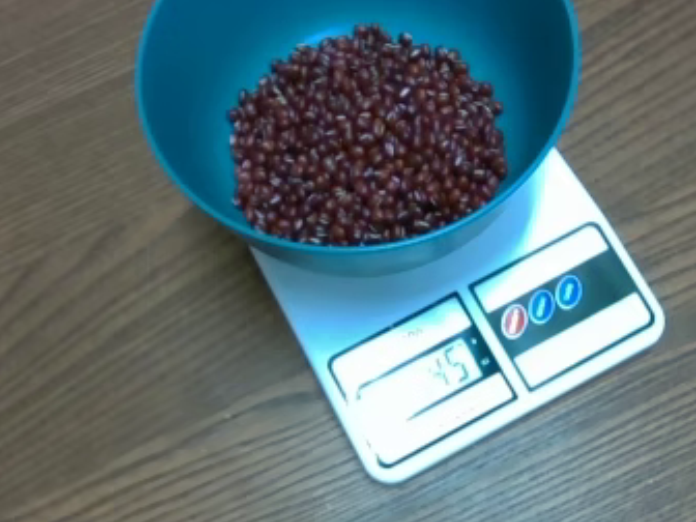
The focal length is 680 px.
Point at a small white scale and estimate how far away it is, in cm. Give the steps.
Position in the image: (446, 344)
Endpoints: (315, 374), (606, 220)
Size in pixels = √((606 − 315)² + (374 − 220)²) = 329 px
True size ≈ 15.2 cm
Depth = focal length × true size / size in pixels = 680 × 15.2 / 329 = 31.4 cm
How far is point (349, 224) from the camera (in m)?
0.28
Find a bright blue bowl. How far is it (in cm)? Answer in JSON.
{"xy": [220, 27], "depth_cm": 29.2}
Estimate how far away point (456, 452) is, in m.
0.31
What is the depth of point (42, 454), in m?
0.32
